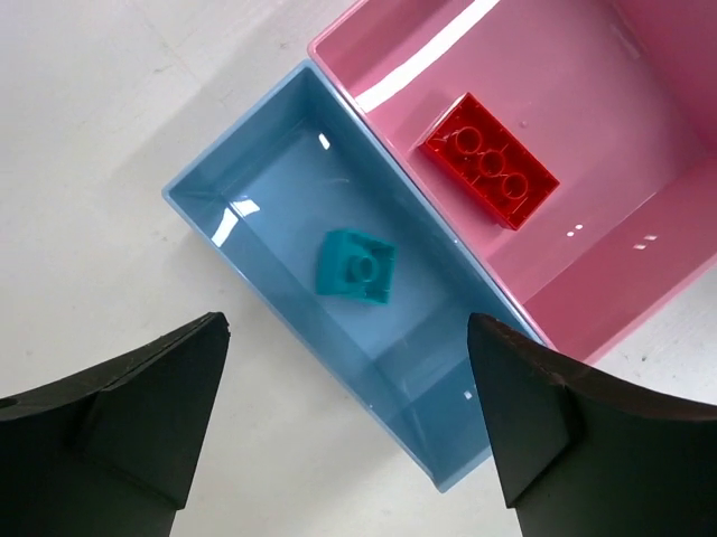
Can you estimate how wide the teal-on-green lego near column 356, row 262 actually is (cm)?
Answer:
Looks like 4.1 cm.
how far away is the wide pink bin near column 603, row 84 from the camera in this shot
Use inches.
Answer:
Close to 9.0 in.
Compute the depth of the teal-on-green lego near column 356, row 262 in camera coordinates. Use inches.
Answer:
Its depth is about 8.5 in.
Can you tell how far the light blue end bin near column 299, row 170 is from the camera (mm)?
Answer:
I'd say 229 mm.
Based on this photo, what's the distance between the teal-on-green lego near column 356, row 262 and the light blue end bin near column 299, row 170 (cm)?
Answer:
I'd say 5.8 cm.
